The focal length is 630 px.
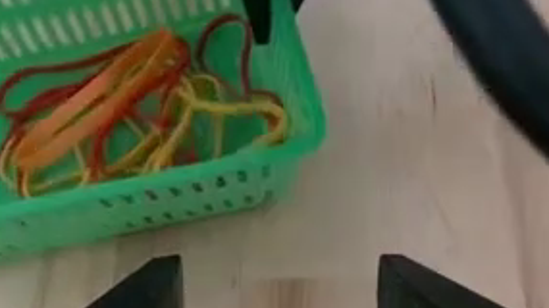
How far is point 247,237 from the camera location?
223 mm

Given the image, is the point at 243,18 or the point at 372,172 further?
the point at 243,18

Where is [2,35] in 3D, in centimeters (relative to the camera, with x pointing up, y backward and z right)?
(4.9, -25.3, -11.3)

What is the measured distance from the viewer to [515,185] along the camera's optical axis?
226 mm

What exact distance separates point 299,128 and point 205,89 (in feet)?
0.221

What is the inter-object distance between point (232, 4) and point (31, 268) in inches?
5.25

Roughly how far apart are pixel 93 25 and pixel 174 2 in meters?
0.035

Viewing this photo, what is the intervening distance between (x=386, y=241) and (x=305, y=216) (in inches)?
1.16

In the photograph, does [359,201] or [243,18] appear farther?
[243,18]

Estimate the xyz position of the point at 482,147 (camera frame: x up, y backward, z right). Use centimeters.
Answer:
(0.2, -23.4, 7.5)

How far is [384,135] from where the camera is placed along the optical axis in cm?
23.9

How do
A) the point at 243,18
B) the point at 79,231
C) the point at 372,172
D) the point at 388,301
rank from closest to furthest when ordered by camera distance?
the point at 388,301, the point at 79,231, the point at 372,172, the point at 243,18

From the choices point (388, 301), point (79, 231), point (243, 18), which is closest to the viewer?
point (388, 301)

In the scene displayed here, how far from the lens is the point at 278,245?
0.725 ft

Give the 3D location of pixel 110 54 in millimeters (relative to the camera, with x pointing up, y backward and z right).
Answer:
(42, -261, -70)

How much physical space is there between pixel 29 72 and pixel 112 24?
1.66 inches

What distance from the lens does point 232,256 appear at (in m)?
0.220

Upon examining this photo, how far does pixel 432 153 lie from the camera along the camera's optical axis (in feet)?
0.768

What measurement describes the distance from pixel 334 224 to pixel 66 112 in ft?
0.366

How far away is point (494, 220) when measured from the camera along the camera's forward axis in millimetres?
220

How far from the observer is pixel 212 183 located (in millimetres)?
193

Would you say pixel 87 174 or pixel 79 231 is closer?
pixel 79 231

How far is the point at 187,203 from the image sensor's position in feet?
0.672
